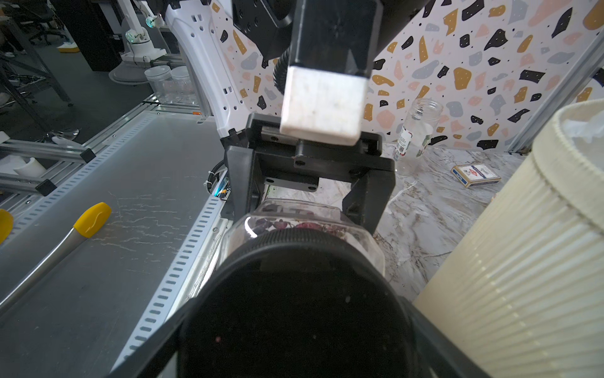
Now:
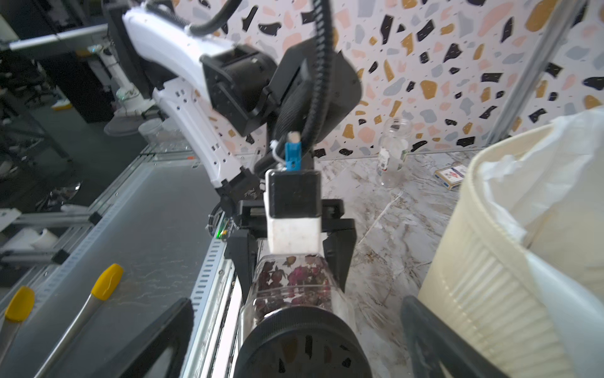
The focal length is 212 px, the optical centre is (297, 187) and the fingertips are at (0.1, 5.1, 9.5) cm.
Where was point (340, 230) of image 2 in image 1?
[375, 170]
